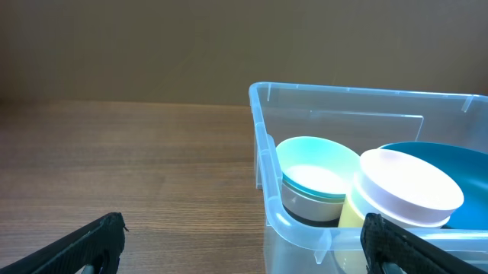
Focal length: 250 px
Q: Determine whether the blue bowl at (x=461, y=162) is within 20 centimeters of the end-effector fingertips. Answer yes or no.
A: no
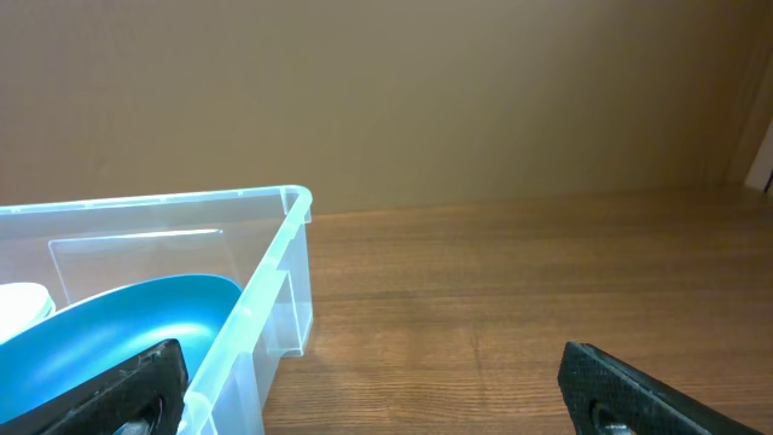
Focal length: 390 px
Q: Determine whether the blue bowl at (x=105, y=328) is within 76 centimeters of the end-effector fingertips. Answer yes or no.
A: yes
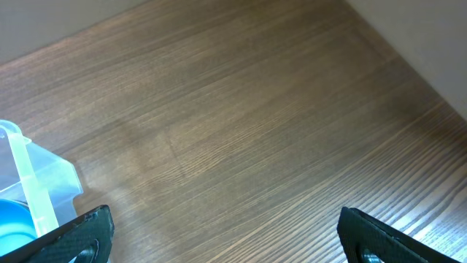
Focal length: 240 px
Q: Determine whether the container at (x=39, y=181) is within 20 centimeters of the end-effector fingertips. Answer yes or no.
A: no
